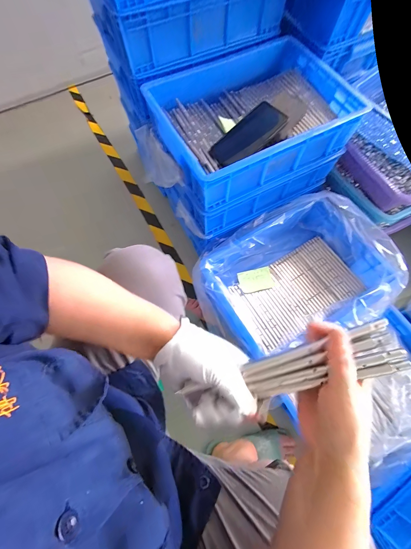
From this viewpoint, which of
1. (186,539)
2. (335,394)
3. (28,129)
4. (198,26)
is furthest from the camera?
(28,129)

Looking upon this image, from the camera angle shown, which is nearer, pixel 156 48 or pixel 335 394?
pixel 335 394

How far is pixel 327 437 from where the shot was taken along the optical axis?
20.0 centimetres

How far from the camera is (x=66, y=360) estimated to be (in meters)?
0.219

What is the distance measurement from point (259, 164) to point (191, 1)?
0.340 meters

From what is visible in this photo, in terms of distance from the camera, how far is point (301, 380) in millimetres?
221

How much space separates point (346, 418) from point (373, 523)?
1.864 ft

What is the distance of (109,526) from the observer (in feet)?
0.527

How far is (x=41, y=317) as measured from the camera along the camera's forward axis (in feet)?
0.800

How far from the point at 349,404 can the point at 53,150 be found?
1416 mm

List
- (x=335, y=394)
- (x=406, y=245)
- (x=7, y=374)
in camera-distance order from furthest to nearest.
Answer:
(x=406, y=245)
(x=335, y=394)
(x=7, y=374)

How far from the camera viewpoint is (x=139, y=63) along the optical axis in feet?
1.705

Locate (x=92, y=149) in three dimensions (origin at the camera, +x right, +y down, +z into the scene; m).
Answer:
(-0.518, -0.573, 1.063)

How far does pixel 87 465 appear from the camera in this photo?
175 mm

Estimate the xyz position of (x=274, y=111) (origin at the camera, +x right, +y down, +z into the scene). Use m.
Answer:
(0.149, -0.351, 0.501)

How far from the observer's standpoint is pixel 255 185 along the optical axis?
527mm

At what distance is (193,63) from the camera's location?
54.9 cm

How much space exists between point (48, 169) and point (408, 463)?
1707 mm

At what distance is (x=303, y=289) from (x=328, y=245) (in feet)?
0.536

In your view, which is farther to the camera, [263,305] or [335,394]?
[263,305]

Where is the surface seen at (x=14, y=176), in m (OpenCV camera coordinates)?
(-0.975, -0.497, 1.187)

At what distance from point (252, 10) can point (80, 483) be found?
2.751 feet

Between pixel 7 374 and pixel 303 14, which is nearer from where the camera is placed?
pixel 7 374
